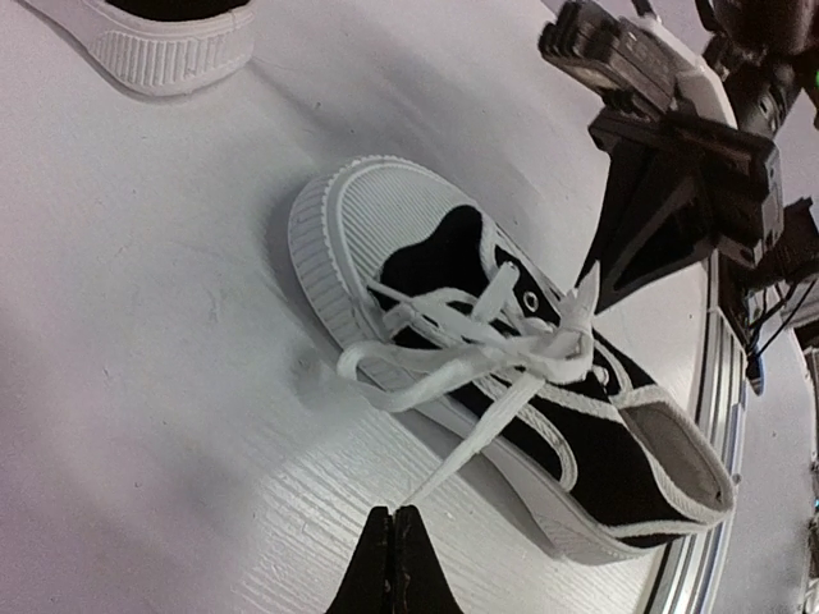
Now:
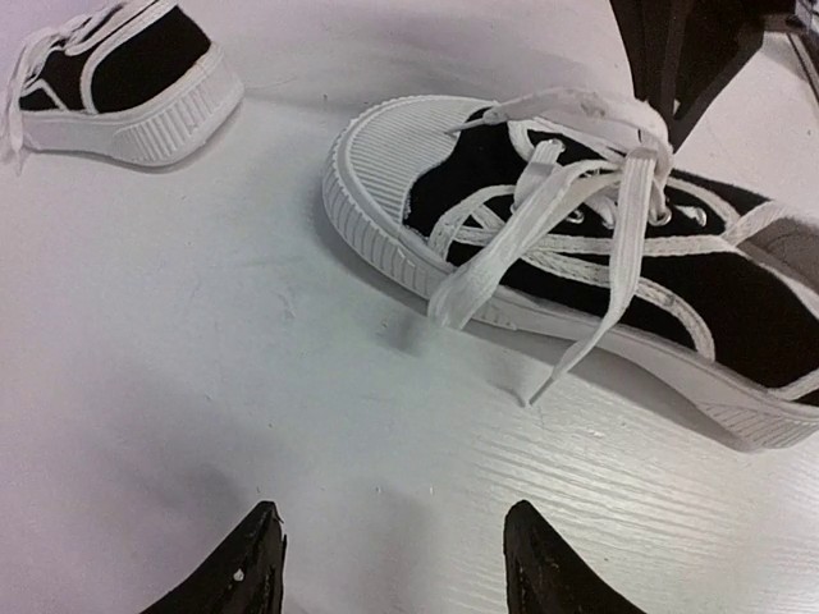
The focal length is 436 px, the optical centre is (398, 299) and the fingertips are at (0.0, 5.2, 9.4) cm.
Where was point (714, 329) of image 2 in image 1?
[581, 473]
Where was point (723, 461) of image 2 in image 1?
[537, 562]
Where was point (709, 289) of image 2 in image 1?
[591, 444]
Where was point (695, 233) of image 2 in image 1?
[598, 398]
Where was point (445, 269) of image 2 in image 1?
[386, 343]
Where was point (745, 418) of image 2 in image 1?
[569, 537]
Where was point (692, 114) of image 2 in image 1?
[629, 287]
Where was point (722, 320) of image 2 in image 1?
[590, 468]
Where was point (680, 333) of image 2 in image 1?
[553, 465]
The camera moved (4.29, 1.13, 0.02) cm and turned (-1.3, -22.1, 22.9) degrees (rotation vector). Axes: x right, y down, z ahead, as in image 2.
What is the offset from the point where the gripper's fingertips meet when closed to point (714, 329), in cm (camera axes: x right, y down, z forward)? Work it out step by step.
Same point in image 1: (581, 473)
Lens distortion: too large to triangulate
Estimated depth ≈ 10.8 cm
Right of the camera ≈ 9.6 cm
Down from the camera ≈ 0.9 cm
From the fingertips = (right, down, depth) − fingertips = (9.6, 0.9, 10.8) − (0.0, 5.2, 9.4) = (9.6, -4.3, 1.4) cm
Would closing now pinch that exact spot? no
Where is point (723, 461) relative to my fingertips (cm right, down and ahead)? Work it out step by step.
Same point in image 1: (537, 562)
Lens distortion: too large to triangulate
Estimated depth ≈ 13.9 cm
Right of the camera ≈ 13.6 cm
Down from the camera ≈ 6.8 cm
From the fingertips = (right, down, depth) − fingertips = (13.6, 6.8, 13.9) − (0.0, 5.2, 9.4) = (13.6, 1.6, 4.5) cm
Would closing now pinch that exact spot? no
